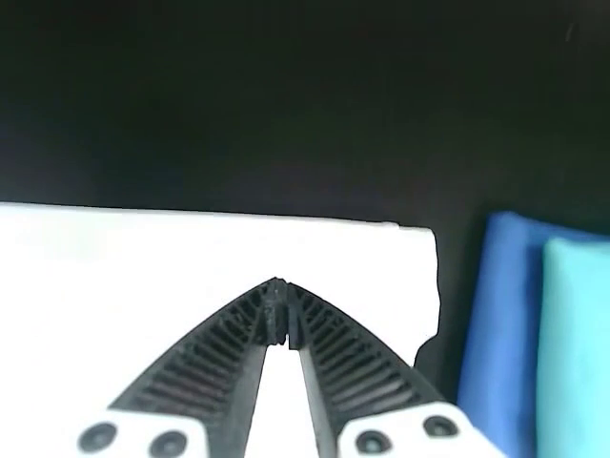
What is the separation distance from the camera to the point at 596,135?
0.805ft

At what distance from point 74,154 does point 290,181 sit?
12.3cm

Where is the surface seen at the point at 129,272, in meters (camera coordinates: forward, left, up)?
(0.237, 0.093, -0.027)

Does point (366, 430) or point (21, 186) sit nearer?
point (366, 430)

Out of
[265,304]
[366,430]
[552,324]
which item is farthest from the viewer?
[552,324]

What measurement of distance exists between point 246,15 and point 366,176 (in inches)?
4.59

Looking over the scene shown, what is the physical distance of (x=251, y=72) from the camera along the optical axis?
0.819 feet

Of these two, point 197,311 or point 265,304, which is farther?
point 197,311

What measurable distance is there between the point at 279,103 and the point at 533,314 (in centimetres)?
17.4

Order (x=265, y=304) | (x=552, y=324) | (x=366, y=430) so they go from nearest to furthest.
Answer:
(x=366, y=430) < (x=265, y=304) < (x=552, y=324)

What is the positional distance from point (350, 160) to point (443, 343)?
113mm

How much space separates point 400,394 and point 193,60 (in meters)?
0.223

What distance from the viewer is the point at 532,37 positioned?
0.250m

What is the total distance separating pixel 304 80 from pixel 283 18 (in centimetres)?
3.9

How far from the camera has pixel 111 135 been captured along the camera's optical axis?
248mm

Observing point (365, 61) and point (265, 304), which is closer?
point (265, 304)

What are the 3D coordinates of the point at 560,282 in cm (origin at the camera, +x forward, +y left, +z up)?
(20.8, -12.5, -2.9)

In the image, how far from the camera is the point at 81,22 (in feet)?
0.829

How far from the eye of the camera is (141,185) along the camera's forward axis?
0.804 feet

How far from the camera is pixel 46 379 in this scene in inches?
9.13

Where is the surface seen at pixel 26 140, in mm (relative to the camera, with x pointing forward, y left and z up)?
(248, 156, 47)

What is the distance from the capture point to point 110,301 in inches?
9.26

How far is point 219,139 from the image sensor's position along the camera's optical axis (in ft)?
0.810
